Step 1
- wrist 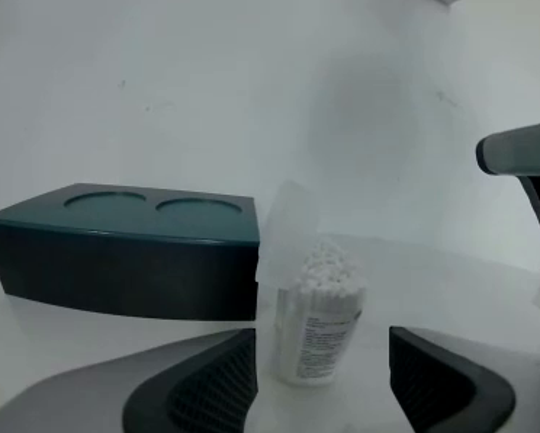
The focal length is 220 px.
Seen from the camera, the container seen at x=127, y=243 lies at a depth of 14.4 cm.
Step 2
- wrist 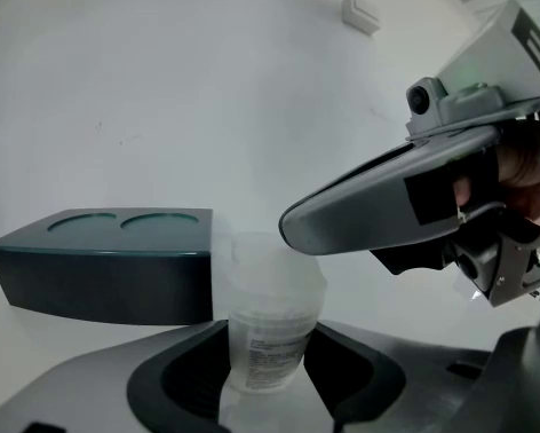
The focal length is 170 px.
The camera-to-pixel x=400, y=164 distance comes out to 5.4 cm.
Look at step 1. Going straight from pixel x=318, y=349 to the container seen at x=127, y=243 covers 13.8 cm.
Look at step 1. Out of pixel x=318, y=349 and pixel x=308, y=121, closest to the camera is pixel x=318, y=349.
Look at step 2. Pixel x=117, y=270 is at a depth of 9.4 cm.
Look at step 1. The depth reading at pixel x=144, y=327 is 15.5 cm.
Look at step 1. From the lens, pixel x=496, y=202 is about 37.3 cm away.
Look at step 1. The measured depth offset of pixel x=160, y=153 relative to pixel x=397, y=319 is 17.0 cm.
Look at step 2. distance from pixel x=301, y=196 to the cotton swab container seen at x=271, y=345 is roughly 31.3 cm
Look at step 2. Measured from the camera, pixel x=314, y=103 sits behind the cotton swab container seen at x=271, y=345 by 25.0 cm.
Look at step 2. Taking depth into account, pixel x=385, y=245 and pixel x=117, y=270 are 16.0 cm apart.
